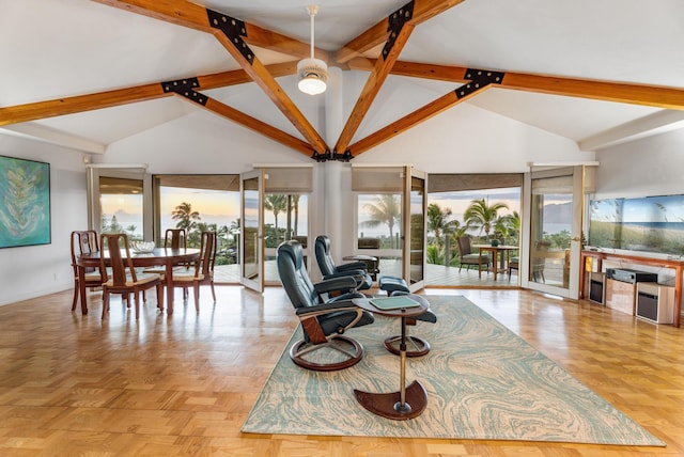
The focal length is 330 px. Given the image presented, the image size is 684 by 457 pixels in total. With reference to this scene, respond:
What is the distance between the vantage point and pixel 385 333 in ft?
11.9

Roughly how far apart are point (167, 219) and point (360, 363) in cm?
782

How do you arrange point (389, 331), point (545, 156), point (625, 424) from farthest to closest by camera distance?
point (545, 156), point (389, 331), point (625, 424)

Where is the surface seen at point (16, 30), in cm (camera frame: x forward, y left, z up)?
(303, 298, 182)

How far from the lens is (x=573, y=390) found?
2.44 m

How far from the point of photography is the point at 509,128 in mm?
5691

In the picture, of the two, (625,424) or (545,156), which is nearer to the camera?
(625,424)

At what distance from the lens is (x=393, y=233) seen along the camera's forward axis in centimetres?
607

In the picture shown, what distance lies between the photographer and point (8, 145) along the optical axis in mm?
4777

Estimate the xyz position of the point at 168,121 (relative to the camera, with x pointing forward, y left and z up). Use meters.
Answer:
(5.99, 3.14, 1.94)

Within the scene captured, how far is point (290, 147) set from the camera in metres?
5.85

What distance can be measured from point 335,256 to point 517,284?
3.47 m

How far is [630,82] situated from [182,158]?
21.2 feet

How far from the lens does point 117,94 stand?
4.24 metres

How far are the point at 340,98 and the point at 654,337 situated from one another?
495 centimetres

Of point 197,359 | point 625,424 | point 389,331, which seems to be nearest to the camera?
point 625,424

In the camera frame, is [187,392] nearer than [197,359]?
Yes

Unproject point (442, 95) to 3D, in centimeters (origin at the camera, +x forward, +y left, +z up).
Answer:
(506, -154, 204)

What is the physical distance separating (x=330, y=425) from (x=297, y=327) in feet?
6.06

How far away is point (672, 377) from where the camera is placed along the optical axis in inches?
106

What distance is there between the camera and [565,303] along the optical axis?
498 cm

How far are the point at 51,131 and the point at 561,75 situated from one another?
6.99m
